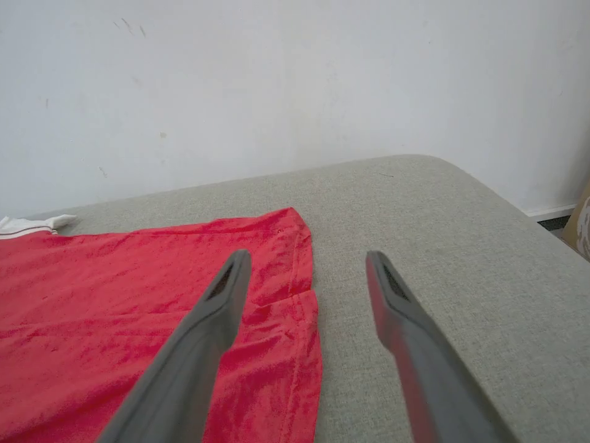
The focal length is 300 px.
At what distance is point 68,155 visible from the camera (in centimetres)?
53.6

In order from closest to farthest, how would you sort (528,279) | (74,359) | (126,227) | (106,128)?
(74,359)
(528,279)
(126,227)
(106,128)

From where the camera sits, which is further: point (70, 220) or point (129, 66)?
point (129, 66)

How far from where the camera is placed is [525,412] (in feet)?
0.55

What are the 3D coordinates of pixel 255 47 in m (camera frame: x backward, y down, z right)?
(-0.470, -0.272, -0.061)

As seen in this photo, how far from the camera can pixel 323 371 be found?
0.642ft

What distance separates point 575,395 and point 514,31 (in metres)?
0.58

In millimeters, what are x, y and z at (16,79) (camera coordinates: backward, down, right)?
(-458, -216, -425)

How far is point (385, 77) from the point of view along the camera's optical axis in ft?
1.69

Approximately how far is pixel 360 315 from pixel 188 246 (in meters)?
0.18

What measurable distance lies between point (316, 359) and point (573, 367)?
169 millimetres

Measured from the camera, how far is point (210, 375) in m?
0.07

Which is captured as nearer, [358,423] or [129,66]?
[358,423]

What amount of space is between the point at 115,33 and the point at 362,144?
17.17 inches

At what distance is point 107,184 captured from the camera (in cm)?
57.4

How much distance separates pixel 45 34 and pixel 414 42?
560 millimetres

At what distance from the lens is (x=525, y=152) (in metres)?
0.64

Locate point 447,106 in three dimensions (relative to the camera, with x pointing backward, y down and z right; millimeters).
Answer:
(-557, -219, 288)

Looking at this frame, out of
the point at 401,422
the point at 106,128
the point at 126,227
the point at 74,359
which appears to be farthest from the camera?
the point at 106,128

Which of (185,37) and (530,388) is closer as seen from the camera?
(530,388)

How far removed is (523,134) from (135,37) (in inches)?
29.21

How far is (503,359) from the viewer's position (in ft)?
0.63

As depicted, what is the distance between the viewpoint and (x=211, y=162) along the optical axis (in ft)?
1.88
